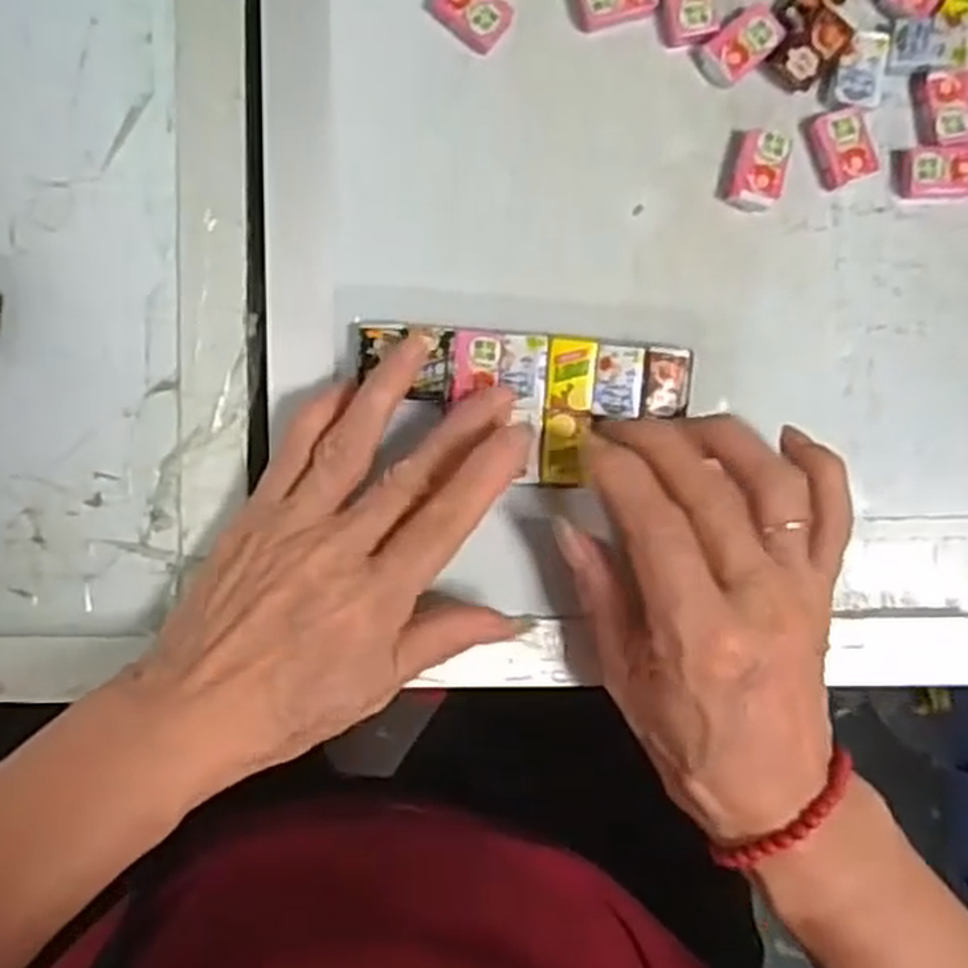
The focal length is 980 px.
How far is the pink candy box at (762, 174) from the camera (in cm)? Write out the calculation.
Opposite edges: (765, 129), (749, 210)
True size ≈ 2.9 cm
Size in the image = √((765 − 749)² + (210 − 129)²) = 83 px
Distance from the camera = focal length × true size ÷ size in the image = 980 × 2.9 ÷ 83 = 34.2 cm
